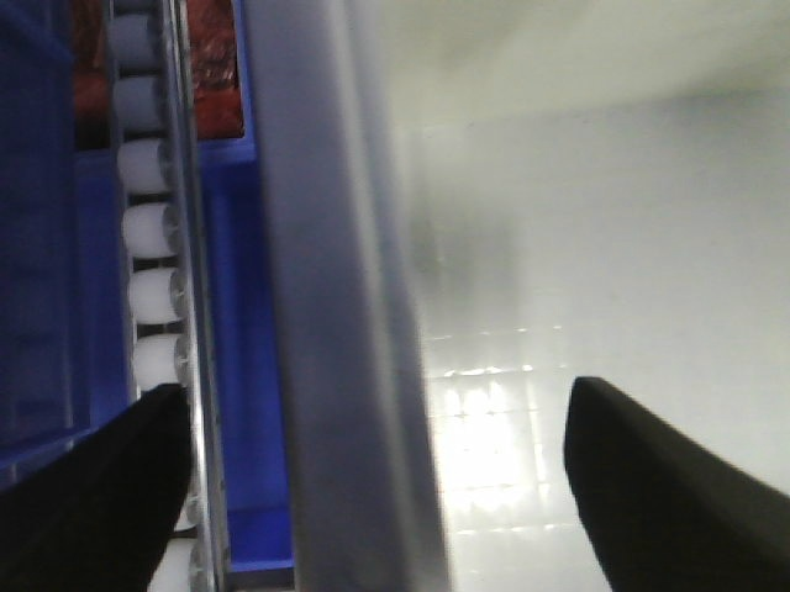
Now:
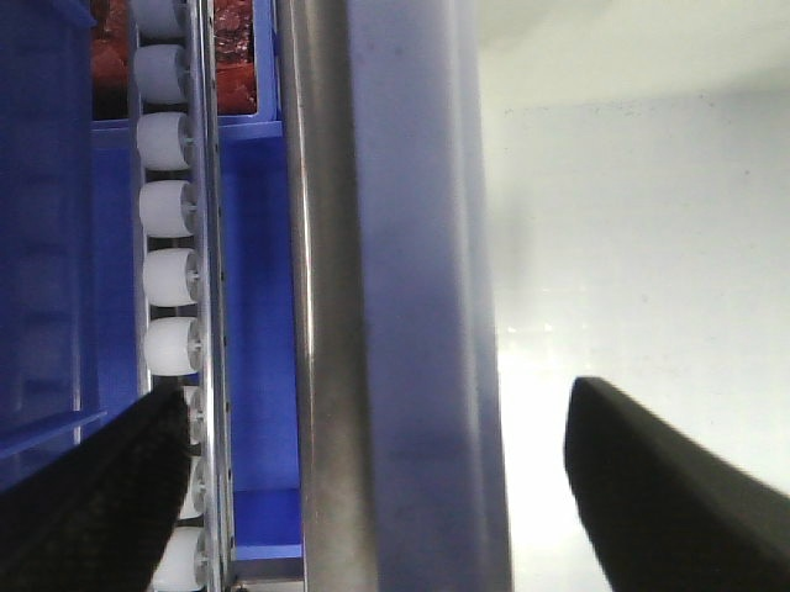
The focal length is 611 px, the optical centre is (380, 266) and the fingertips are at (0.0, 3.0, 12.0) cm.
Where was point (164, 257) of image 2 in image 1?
[149, 276]
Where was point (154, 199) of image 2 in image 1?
[137, 221]
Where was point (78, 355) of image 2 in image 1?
[68, 374]
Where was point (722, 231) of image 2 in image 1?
[683, 230]
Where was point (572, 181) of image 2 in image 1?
[537, 188]
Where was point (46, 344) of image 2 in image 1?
[37, 365]
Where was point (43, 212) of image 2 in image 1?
[31, 238]
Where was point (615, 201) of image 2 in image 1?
[580, 206]
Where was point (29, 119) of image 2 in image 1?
[13, 150]
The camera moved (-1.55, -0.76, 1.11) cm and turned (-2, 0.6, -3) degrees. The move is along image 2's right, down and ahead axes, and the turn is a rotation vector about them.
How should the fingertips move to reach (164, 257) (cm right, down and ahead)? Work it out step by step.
Same point in image 1: (149, 276)
Lens distortion: small
Without the rotation = (149, 276) rotated by (2, -0.6, 3) degrees = (142, 242)
Shift in x = 142 - 164 = -22 px
Pixels from centre = 142 - 380 = -238 px
Depth = (focal length * move right - pixels from centre * move ahead) / shift = (611 * (-1.55) - (-238) * 1.11) / (-22) = (-947.05 - (-264.18)) / (-22) = -682.87 / (-22) = 31.0 cm
Right of the camera = (x - centre x) * depth / focal length = (164 - 380) * 31.0 / 611 = -11.0 cm
Down from the camera = (y - centre y) * depth / focal length = (257 - 266) * 31.0 / 611 = -0.5 cm
Offset = (right, down, depth) - fingertips = (-11.0, -0.5, 31.0) - (0.0, 3.0, 12.0) = (-11.0, -3.5, 19.0) cm
Between the fingers? no
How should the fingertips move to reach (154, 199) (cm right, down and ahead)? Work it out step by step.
Same point in image 1: (137, 221)
Lens distortion: small
Without the rotation = (137, 221) rotated by (2, -0.6, 3) degrees = (132, 186)
Shift in x = 132 - 154 = -22 px
Pixels from centre = 132 - 380 = -248 px
Depth = (focal length * move right - pixels from centre * move ahead) / shift = (611 * (-1.55) - (-248) * 1.11) / (-22) = (-947.05 - (-275.28)) / (-22) = -671.77 / (-22) = 30.5 cm
Right of the camera = (x - centre x) * depth / focal length = (154 - 380) * 30.5 / 611 = -11.3 cm
Down from the camera = (y - centre y) * depth / focal length = (199 - 266) * 30.5 / 611 = -3.3 cm
Offset = (right, down, depth) - fingertips = (-11.3, -3.3, 30.5) - (0.0, 3.0, 12.0) = (-11.3, -6.3, 18.5) cm
Between the fingers? no
